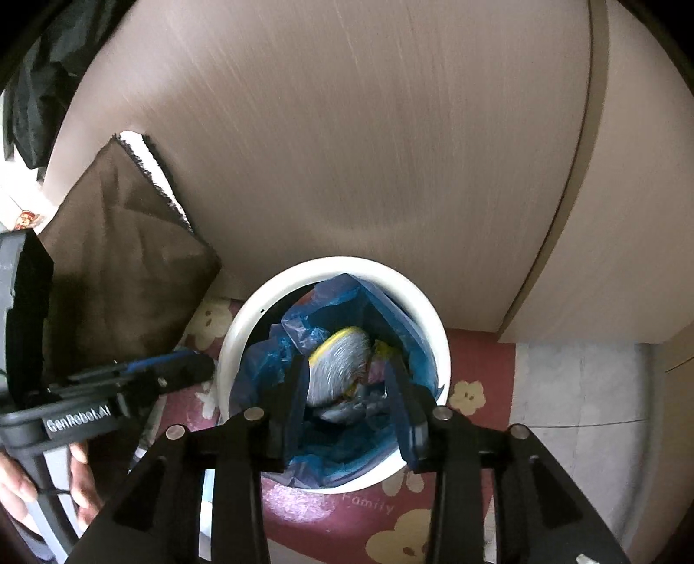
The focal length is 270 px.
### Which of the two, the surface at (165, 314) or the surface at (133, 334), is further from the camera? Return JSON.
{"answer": "surface at (165, 314)"}

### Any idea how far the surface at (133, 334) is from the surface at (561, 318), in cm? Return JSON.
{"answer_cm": 47.1}

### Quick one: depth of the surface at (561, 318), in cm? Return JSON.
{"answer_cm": 24.9}

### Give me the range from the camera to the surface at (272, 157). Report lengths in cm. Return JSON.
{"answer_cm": 18.2}

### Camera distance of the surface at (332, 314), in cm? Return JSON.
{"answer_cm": 29.9}

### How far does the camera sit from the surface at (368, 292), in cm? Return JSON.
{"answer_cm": 24.5}

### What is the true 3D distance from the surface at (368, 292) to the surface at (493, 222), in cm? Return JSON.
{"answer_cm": 12.7}

